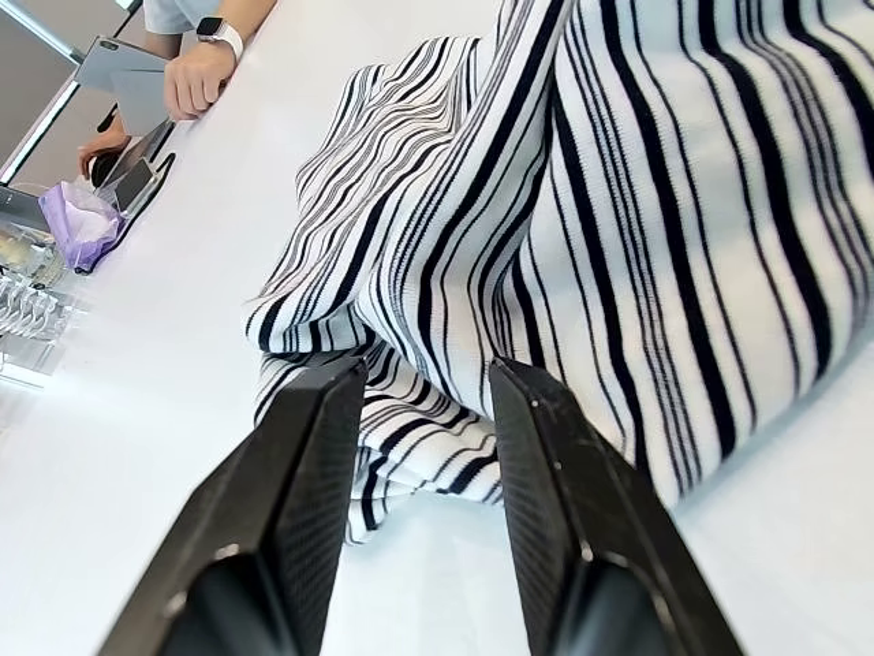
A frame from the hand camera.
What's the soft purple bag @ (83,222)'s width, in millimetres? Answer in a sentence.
Width-wise, the soft purple bag @ (83,222) comes in at 91 millimetres.
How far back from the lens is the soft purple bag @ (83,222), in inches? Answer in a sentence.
Relative to the camera, the soft purple bag @ (83,222) sits at a depth of 22.5 inches.
